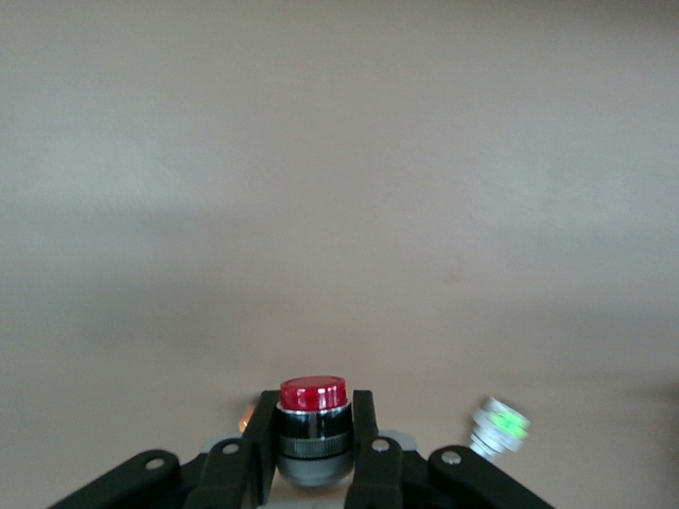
How much distance separates the camera from the point at x=626, y=56?
40.1 centimetres.
Say the depth of the point at x=352, y=293.
43.6 centimetres.
In this picture, how far from the camera is the point at x=81, y=250?
43.2 centimetres.
